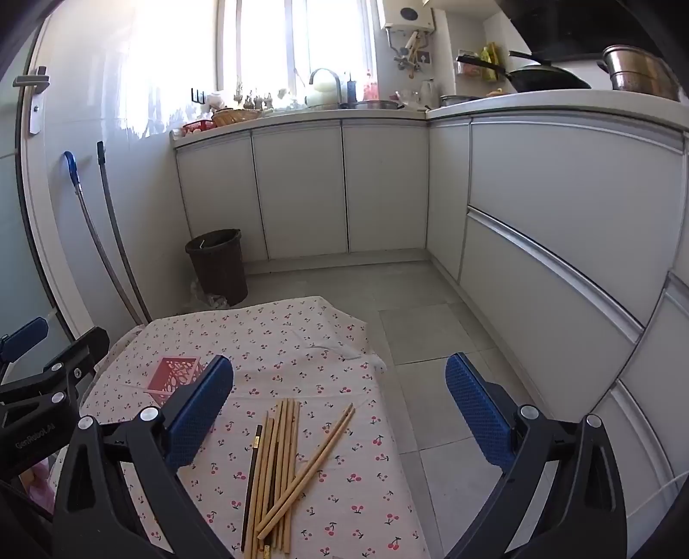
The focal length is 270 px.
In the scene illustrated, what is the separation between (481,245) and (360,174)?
62.3 centimetres

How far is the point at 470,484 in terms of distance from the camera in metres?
0.407

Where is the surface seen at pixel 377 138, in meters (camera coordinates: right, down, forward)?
(0.169, -0.645, 1.045)

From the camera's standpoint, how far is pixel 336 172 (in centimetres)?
111.2

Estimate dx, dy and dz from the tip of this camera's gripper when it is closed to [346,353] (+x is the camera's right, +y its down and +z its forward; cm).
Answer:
(1.2, 9.1, 34.6)

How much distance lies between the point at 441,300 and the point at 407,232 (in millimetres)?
404

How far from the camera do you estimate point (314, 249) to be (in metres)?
1.299

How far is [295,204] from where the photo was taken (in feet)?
3.849

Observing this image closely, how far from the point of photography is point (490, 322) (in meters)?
0.763

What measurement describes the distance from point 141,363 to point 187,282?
2.530 ft

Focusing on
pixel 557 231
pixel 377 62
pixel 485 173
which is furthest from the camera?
pixel 377 62

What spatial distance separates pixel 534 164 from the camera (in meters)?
0.459

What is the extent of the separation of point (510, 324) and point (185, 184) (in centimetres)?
144.6

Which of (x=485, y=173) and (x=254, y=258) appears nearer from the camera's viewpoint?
(x=485, y=173)

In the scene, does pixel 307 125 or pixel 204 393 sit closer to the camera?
pixel 204 393

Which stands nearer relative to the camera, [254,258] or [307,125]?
[307,125]

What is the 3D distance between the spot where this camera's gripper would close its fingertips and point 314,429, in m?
0.275

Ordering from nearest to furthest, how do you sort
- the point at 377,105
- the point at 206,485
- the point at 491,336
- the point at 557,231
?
the point at 206,485 < the point at 557,231 < the point at 491,336 < the point at 377,105

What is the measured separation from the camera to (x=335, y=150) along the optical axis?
1.064m

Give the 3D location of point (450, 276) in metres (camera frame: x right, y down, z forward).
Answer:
(0.494, -0.032, 1.118)

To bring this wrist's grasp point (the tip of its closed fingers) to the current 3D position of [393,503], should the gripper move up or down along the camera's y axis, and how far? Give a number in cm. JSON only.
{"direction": "down", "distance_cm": 22.5}

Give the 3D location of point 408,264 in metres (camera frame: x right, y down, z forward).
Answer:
(0.364, -0.101, 1.365)

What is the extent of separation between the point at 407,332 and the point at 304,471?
0.692 m

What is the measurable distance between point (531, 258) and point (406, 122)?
836 millimetres

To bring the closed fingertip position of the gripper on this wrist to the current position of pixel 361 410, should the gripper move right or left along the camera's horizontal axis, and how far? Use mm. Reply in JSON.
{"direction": "right", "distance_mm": 32}

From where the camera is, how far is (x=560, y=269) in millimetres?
437

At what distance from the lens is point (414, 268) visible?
1.318 metres
